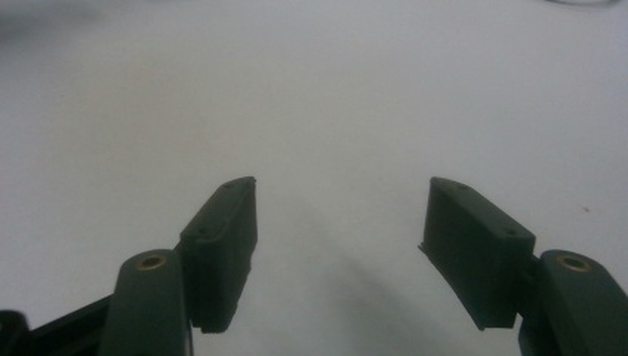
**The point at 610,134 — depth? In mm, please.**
Around 187 millimetres

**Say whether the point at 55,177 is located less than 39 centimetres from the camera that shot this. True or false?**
True

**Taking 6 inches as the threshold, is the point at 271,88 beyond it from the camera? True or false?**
True

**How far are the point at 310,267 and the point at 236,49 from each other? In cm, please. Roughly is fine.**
Around 19 centimetres

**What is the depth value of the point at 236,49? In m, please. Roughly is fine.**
Around 0.26 metres

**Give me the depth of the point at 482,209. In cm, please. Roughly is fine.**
Around 8 centimetres

